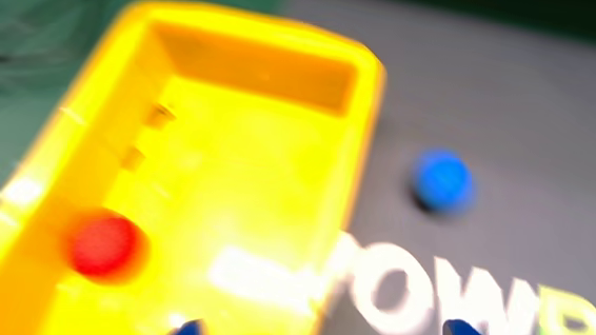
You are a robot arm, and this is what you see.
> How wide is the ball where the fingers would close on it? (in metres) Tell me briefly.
Best guess: 0.032 meters.
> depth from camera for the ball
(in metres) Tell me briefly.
Somewhere near 0.185 meters.
